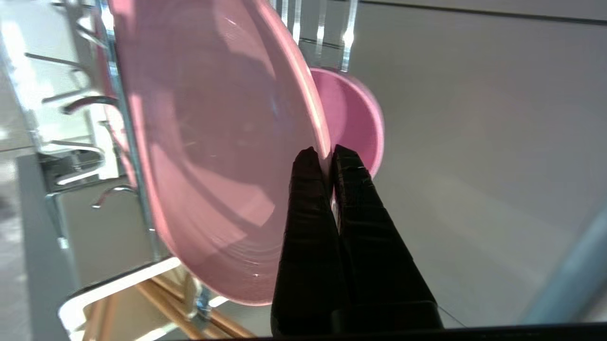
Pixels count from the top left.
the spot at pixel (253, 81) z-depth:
0.155 metres
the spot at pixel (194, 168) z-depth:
0.203 metres
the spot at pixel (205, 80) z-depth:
0.172 metres
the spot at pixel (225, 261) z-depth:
0.199 metres
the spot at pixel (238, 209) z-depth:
0.194 metres
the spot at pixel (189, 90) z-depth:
0.181 metres
